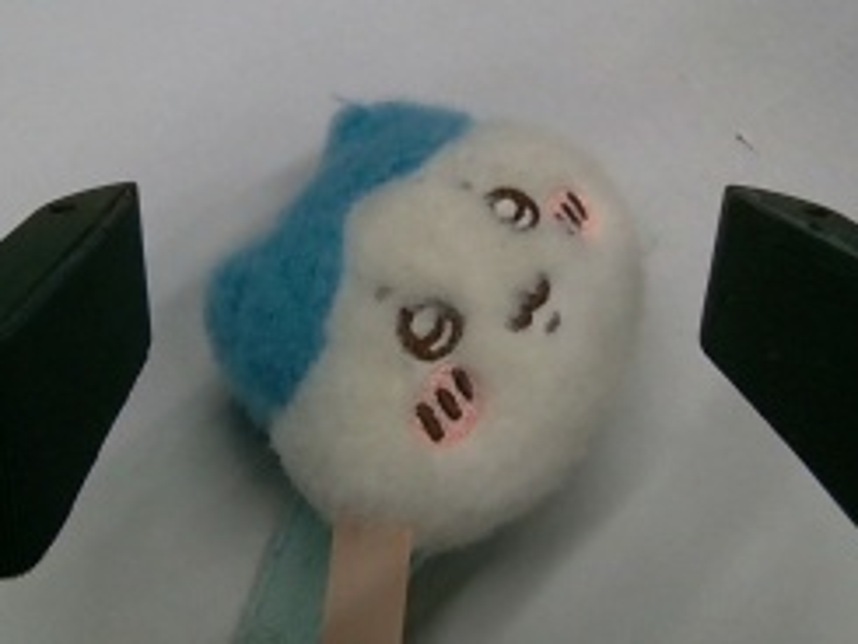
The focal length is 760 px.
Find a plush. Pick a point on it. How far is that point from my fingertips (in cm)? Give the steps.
Where the fingertips would meet: pixel (446, 237), depth ≈ 11.2 cm
Plush: pixel (421, 306), depth ≈ 9.5 cm
Forward = object depth - fingertip depth = 9.5 - 11.2 = -1.7 cm
Right of the fingertips ≈ -0.4 cm
Down from the fingertips ≈ 0.8 cm
Distance = sqrt(forward^2 + right^2 + down^2) = sqrt((-1.7)^2 + (-0.4)^2 + 0.8^2) = 1.9 cm
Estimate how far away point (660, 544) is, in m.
0.12
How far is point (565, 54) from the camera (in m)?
0.16
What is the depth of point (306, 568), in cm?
11.0
